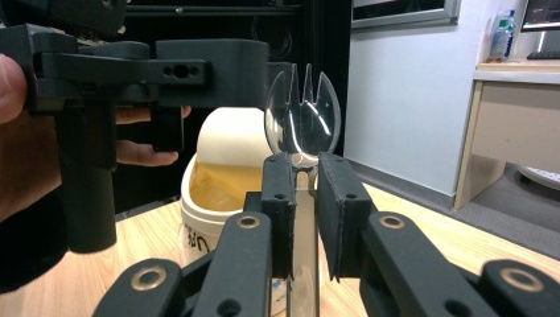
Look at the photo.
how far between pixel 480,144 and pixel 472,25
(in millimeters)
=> 525 millimeters
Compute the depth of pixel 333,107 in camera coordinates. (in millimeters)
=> 99 millimeters
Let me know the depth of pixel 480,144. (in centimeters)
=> 132.7 centimeters
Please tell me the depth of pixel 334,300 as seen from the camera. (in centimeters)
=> 33.8 centimeters
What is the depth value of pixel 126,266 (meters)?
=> 0.418 meters
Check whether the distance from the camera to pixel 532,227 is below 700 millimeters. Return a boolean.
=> False
